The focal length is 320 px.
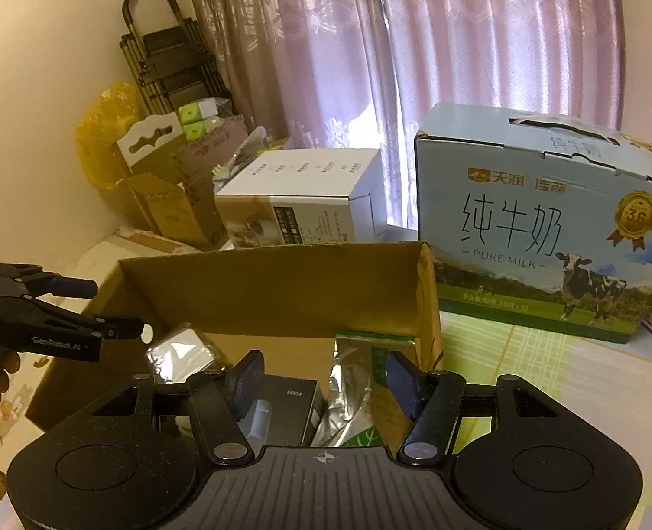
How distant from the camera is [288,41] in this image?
1.15 meters

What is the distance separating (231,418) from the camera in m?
0.07

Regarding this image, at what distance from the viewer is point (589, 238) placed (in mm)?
203

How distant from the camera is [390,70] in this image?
1.02 m

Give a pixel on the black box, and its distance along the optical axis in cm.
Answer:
(289, 403), 24.5 cm

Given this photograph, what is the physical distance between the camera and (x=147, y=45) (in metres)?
1.14

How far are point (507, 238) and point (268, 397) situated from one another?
0.24 metres

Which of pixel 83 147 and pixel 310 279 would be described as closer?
pixel 310 279

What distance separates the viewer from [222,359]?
0.33m

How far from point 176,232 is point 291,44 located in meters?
0.92

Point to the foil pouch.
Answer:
(348, 388)

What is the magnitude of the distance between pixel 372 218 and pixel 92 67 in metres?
1.55

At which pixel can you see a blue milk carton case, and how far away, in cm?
(530, 239), 23.6 cm

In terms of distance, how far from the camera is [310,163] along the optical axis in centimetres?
38.3

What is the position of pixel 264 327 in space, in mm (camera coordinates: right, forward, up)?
(-67, 346, -68)

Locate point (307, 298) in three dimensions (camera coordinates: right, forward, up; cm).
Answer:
(-1.7, 30.2, -3.1)

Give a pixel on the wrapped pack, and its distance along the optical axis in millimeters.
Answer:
[180, 352], 316 millimeters

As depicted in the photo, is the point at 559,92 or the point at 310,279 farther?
the point at 559,92

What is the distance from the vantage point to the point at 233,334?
367mm

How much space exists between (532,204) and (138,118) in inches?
56.44

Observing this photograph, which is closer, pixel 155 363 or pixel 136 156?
pixel 155 363
